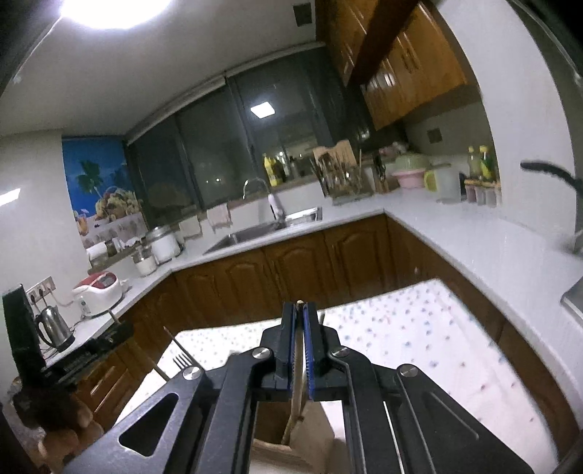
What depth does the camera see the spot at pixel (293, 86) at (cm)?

That's 156.8 cm.

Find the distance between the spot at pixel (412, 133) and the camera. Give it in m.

Its depth is about 1.447 m.

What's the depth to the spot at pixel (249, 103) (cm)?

About 165.4 cm.

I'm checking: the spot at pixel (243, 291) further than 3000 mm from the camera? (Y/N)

N.

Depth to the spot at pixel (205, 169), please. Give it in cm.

Depth: 188.1 cm.

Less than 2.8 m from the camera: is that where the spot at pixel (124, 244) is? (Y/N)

Y.

